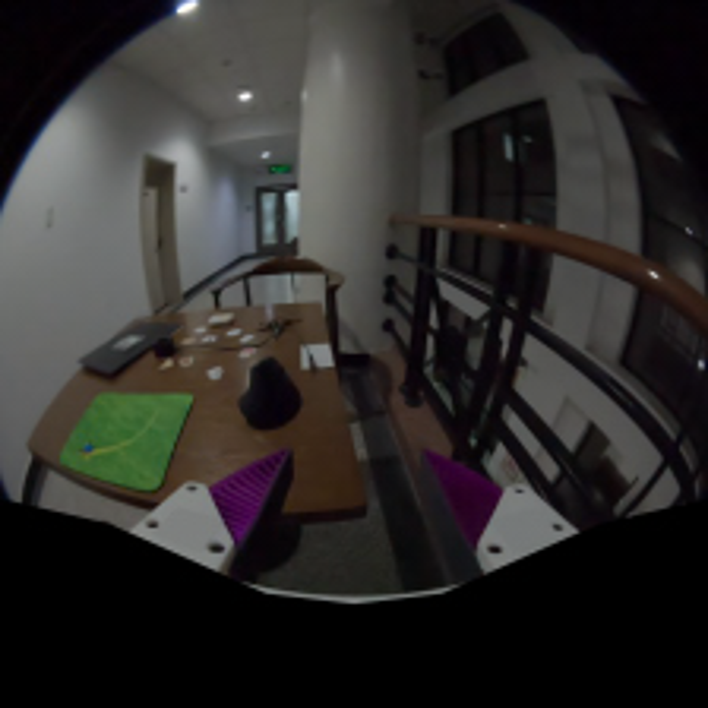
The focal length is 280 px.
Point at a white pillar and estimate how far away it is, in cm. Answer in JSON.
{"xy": [355, 159], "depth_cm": 130.3}
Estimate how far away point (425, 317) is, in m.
1.160
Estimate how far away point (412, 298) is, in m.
1.357
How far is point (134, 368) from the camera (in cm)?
47.0
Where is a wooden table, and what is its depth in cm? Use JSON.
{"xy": [213, 425], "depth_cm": 35.2}
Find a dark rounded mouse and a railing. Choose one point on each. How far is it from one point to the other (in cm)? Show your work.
Dark rounded mouse: at (273, 396), depth ≈ 36.5 cm
Railing: at (545, 339), depth ≈ 46.7 cm
Difference in the image plane ≈ 50.8 cm
Depth difference = 46.7 − 36.5 = 10.2 cm
Distance = √(difference in the image plane² + depth difference²) = √(50.8² + 10.2²) = 51.8 cm
